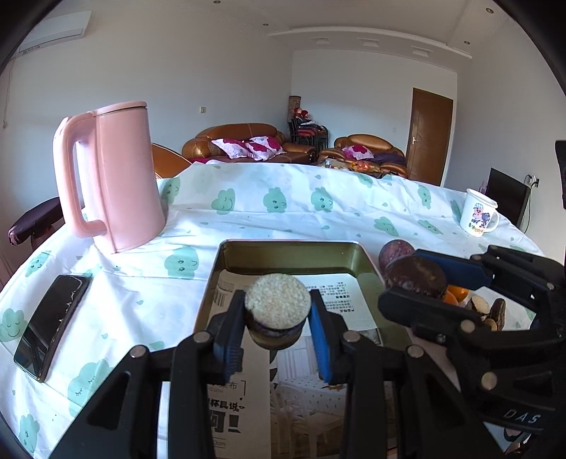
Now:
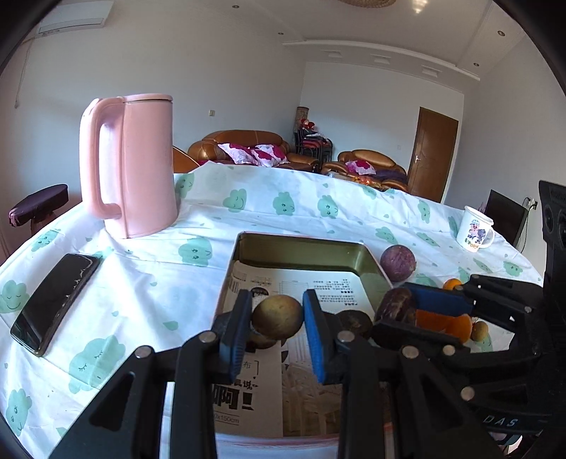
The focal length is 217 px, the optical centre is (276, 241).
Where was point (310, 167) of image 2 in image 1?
[307, 156]
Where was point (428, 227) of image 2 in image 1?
[430, 213]
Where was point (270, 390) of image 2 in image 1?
[258, 412]
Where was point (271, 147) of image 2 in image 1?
[265, 138]
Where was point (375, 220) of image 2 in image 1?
[373, 210]
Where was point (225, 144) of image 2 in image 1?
[219, 140]
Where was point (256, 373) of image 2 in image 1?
[243, 394]
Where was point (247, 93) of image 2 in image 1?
[236, 86]
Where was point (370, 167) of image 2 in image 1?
[368, 151]
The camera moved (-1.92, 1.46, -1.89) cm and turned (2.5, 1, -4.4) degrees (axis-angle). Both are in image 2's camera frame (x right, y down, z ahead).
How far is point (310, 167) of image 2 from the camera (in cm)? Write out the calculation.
Same point in image 1: (307, 156)
Lens distortion: too large to triangulate
Depth ~ 338.0 cm
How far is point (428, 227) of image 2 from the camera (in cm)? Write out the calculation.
Same point in image 1: (430, 213)
Lens distortion: too large to triangulate
Depth ~ 46.0 cm
